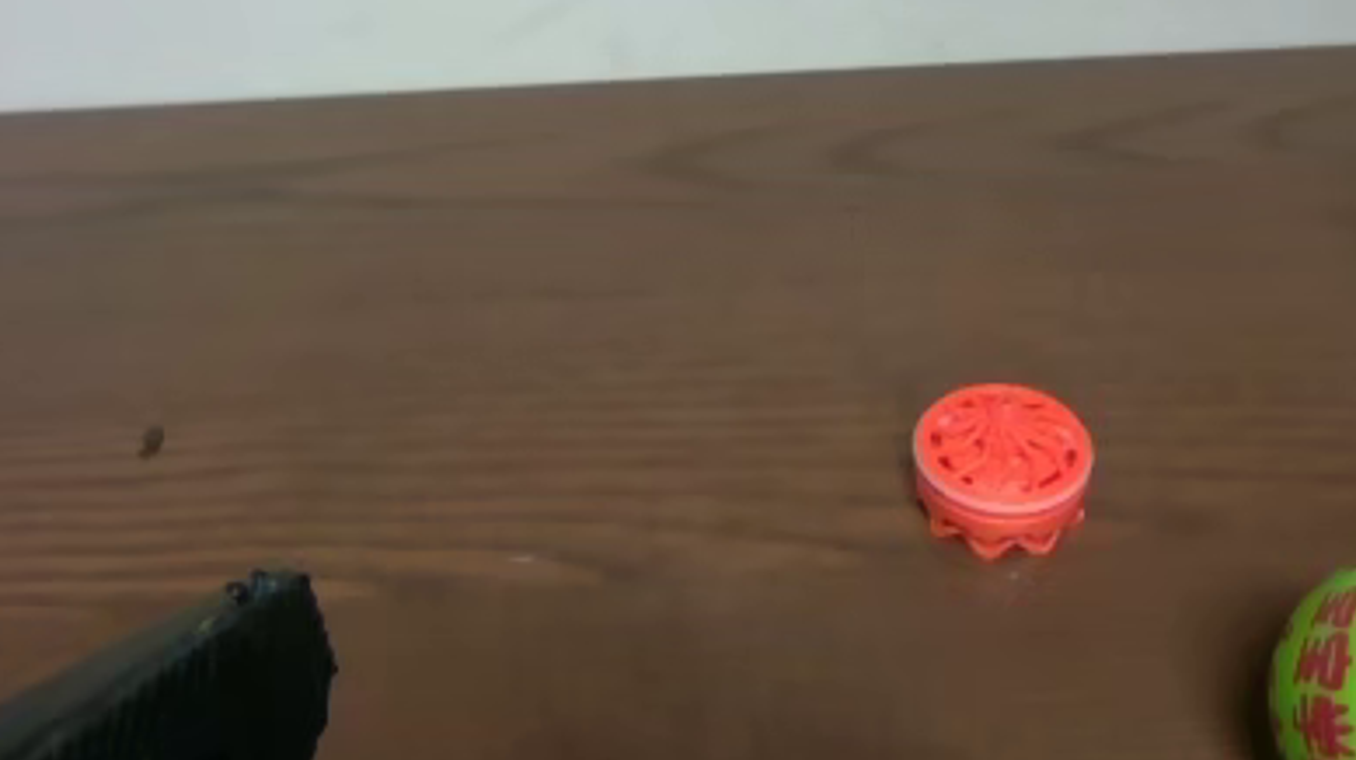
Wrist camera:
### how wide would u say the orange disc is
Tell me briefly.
Edge to edge, the orange disc spans 4.9 cm.

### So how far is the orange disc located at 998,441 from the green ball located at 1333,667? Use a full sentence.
The Euclidean distance from the orange disc located at 998,441 to the green ball located at 1333,667 measures 11.9 cm.

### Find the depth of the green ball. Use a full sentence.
Measured from the camera, the green ball is 23.1 cm away.

